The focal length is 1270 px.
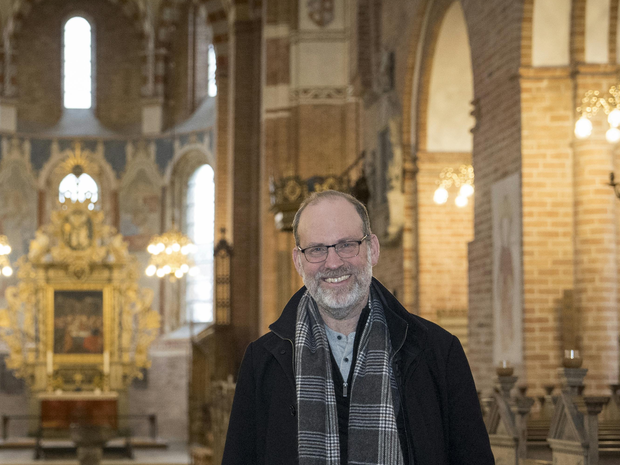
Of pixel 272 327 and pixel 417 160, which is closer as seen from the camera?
pixel 272 327

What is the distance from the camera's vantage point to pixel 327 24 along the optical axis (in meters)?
21.1

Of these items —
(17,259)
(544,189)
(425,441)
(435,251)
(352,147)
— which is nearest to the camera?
(425,441)

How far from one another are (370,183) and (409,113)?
100 cm

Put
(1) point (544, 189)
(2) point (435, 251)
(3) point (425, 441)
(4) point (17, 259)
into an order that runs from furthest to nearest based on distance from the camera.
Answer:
(4) point (17, 259)
(2) point (435, 251)
(1) point (544, 189)
(3) point (425, 441)

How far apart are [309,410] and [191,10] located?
29786 millimetres

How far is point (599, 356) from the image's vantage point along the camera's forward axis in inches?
466

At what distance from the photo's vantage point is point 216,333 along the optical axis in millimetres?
23368

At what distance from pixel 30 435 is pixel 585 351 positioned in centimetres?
1557

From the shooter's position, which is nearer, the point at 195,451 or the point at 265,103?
the point at 195,451

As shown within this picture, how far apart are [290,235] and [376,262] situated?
59.5ft

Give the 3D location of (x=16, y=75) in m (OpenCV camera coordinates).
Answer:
(-7.38, -3.96, 31.63)

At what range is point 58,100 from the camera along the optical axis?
106 feet

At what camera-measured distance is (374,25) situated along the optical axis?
58.0 ft

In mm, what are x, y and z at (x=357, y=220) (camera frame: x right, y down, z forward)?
(104, -25, 2803)

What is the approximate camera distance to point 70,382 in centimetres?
2548

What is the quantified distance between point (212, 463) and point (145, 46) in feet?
59.3

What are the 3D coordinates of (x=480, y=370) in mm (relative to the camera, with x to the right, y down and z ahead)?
(1711, 1390, 12835)

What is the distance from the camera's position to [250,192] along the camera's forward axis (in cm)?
2403

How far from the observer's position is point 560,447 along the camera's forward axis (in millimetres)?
4686

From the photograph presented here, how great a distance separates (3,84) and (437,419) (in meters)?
29.7

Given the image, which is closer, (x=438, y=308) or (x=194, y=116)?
(x=438, y=308)

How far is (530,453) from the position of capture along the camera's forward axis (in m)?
5.61
